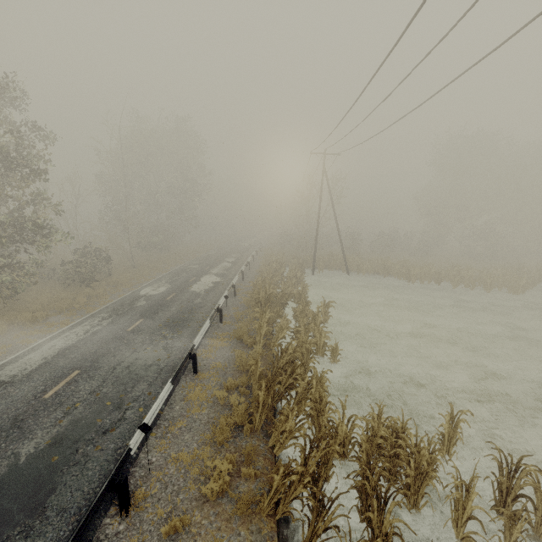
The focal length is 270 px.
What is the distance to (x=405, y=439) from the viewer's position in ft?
22.3

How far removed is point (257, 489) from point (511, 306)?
22461 mm

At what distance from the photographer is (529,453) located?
779 cm

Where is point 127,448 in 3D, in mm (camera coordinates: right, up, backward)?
(-3230, -3992, -6098)

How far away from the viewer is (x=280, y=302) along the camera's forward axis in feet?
58.8

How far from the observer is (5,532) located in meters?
5.09

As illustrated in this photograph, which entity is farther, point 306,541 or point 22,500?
point 22,500

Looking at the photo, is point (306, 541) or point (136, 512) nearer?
point (306, 541)

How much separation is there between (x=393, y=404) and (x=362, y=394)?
1.10 meters

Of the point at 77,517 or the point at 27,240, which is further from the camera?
the point at 27,240

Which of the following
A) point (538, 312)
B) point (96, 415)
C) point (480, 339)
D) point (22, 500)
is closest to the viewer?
point (22, 500)

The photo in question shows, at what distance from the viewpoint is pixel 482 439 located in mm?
8250

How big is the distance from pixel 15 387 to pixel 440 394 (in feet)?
50.1

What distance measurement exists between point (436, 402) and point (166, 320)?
1311 centimetres

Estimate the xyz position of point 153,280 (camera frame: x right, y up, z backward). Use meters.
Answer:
(-10.52, -0.87, -24.30)

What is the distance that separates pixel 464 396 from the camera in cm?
1026

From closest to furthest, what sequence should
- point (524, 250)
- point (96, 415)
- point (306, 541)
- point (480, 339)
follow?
point (306, 541) → point (96, 415) → point (480, 339) → point (524, 250)

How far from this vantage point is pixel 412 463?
593cm
